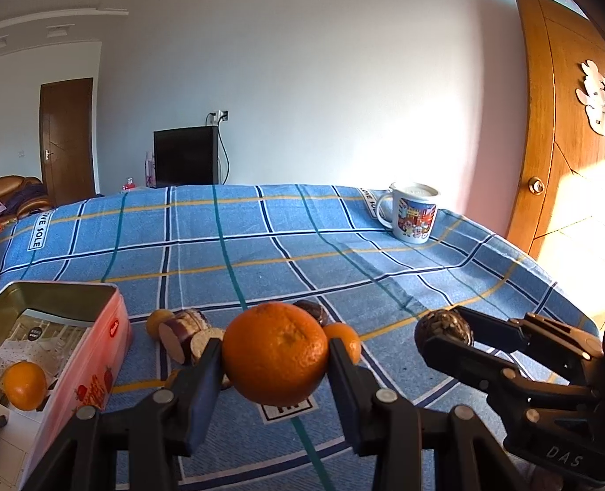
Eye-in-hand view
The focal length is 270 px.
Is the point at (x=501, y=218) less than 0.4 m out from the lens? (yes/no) no
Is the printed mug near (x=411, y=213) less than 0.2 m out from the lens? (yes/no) no
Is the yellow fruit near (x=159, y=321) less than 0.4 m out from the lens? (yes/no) yes
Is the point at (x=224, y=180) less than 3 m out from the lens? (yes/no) yes
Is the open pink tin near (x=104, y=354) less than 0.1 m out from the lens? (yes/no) no
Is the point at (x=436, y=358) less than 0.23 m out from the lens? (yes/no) yes
